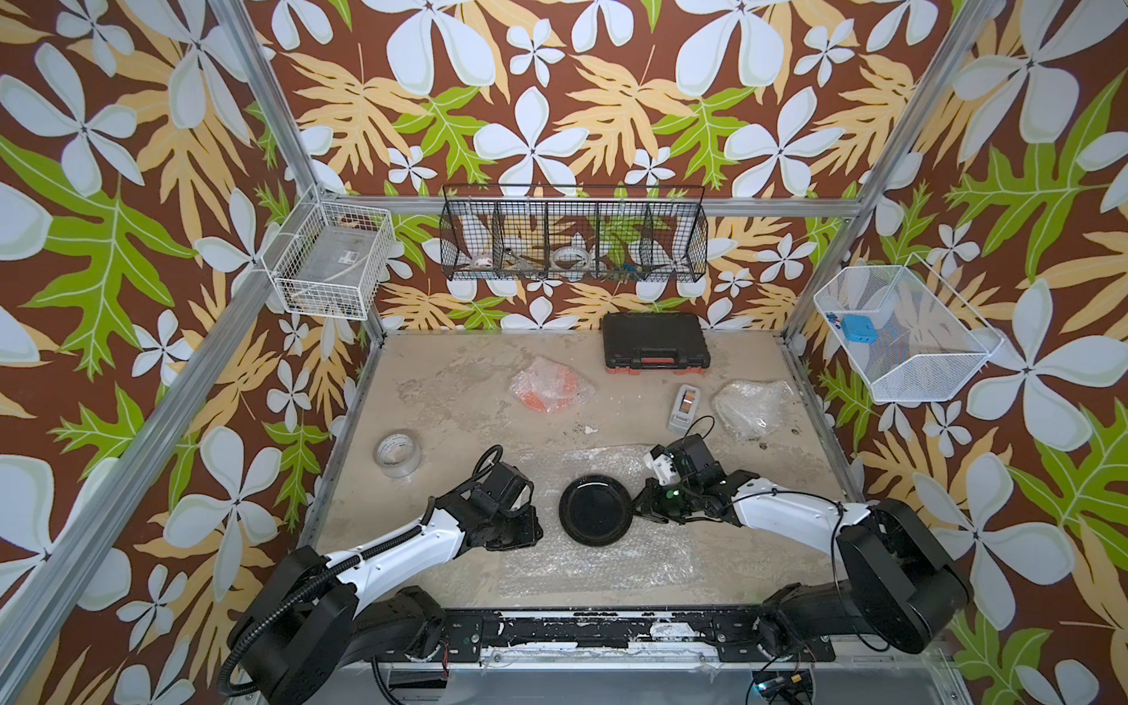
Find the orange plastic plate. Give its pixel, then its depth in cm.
(550, 389), 103.8 cm
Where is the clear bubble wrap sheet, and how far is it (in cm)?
(545, 385), 105.3 cm
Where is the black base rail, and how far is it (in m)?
(520, 635), 0.764 m
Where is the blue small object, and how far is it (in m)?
(857, 328), 0.872 m
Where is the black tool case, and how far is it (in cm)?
(634, 342), 117.6 cm
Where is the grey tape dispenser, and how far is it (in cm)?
(684, 409), 102.0 cm
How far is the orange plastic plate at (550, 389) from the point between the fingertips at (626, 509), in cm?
32.9
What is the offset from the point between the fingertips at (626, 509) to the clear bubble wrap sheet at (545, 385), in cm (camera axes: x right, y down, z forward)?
-17.1, -24.7, 18.3
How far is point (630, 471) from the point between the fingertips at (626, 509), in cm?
9.9
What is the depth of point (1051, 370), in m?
0.593
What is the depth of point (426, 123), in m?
0.831
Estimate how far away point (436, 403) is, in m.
1.076
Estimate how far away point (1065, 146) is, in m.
0.574
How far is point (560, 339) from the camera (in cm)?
122.1
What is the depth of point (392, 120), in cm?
82.3
